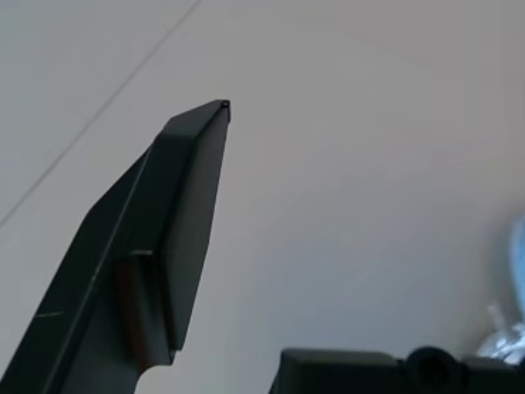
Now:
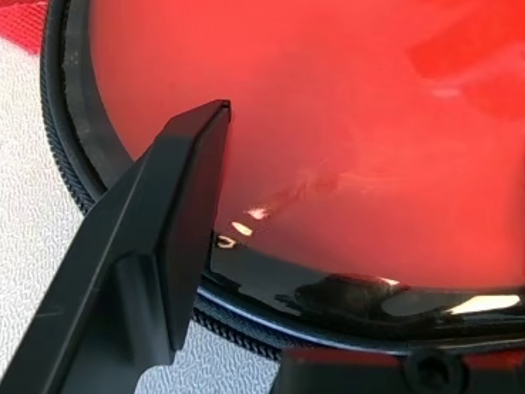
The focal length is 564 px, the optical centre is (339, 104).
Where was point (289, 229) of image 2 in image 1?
out of view
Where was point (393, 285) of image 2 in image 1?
out of view
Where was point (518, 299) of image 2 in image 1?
out of view
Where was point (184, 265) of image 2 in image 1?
on the gripper
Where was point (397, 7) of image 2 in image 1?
out of view
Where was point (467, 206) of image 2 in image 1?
out of view
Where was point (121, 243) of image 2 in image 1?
on the gripper
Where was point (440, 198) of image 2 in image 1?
out of view
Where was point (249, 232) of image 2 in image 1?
out of view
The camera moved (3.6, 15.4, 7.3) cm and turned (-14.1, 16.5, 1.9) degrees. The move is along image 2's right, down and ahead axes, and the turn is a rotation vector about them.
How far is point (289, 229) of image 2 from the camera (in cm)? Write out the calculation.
Same point in image 1: out of view, so can't triangulate
Depth ≈ 12.1 cm
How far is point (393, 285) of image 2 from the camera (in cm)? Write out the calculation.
Same point in image 1: out of view, so can't triangulate
Depth ≈ 11.6 cm
